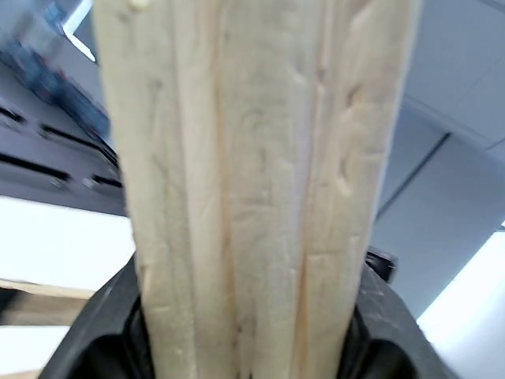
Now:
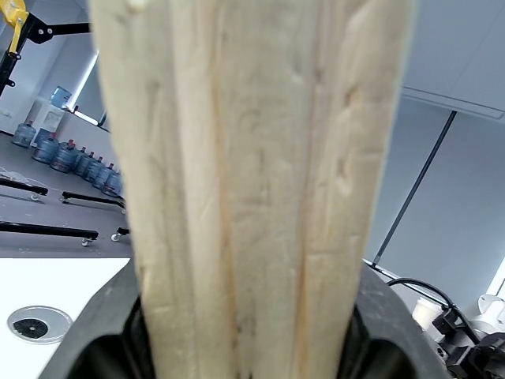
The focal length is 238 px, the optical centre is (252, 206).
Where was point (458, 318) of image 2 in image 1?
hidden
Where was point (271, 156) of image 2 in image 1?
moved
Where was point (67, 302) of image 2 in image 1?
out of view
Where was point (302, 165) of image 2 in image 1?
moved
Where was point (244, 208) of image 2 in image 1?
moved
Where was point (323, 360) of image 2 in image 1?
moved
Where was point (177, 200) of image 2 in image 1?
moved
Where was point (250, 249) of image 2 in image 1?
moved
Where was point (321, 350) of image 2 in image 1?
moved
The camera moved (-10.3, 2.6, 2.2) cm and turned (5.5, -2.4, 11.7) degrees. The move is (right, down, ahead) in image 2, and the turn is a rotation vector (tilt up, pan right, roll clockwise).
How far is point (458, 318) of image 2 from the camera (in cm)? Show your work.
Match in image 1: hidden, so can't triangulate
Estimated depth ≈ 23.5 cm
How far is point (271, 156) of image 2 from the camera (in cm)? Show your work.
Match in image 1: it moved, so can't triangulate
Estimated depth ≈ 4.6 cm
